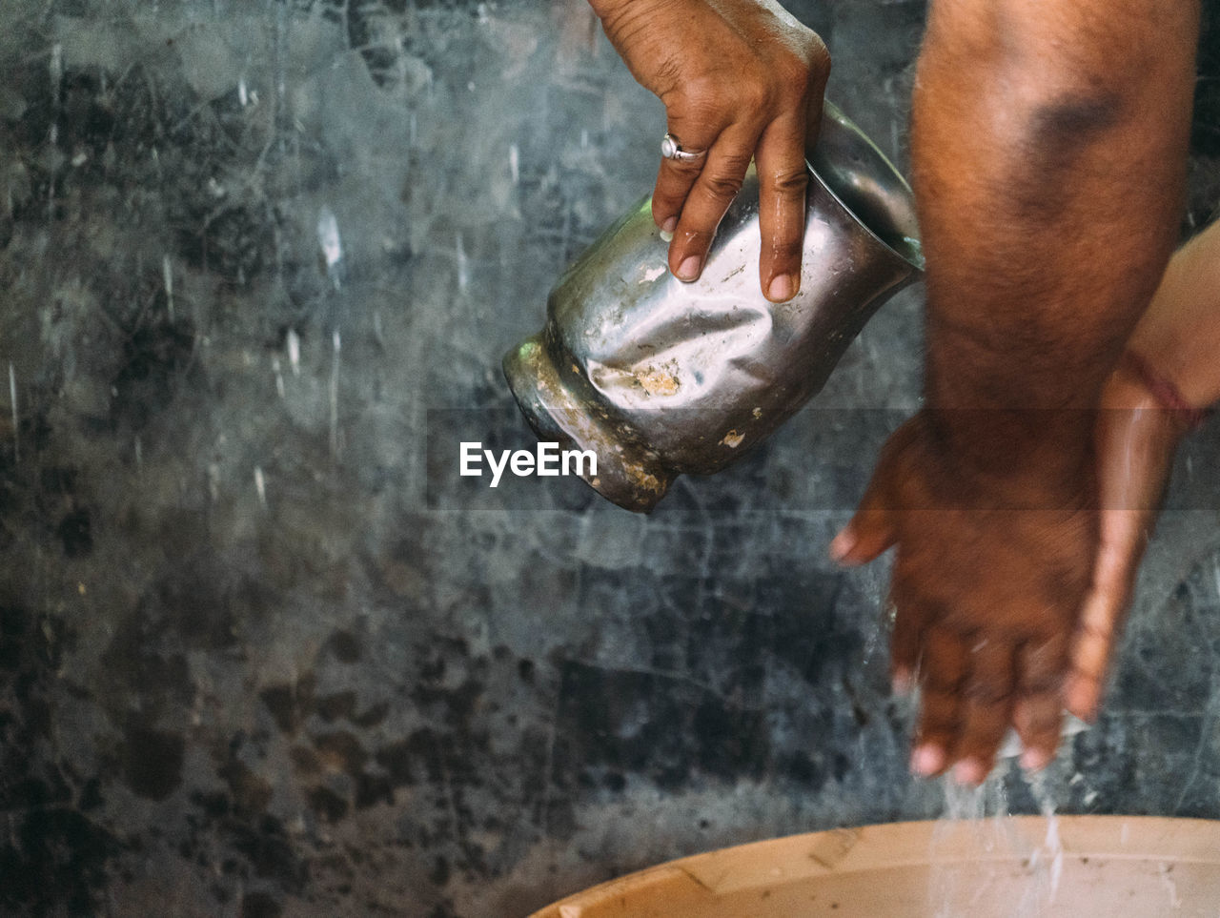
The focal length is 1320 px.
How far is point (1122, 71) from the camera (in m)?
0.523
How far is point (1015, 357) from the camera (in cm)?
59.0
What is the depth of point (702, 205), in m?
0.581
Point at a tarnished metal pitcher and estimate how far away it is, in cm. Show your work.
Location: (713, 326)
Opposite edges: (544, 439), (910, 191)
Size in pixels = sqrt((910 - 544)^2 + (439 - 191)^2) = 442 px
Actual size ≈ 20.0 cm
Depth = focal length * actual size / size in pixels = 1320 * 20.0 / 442 = 59.7 cm
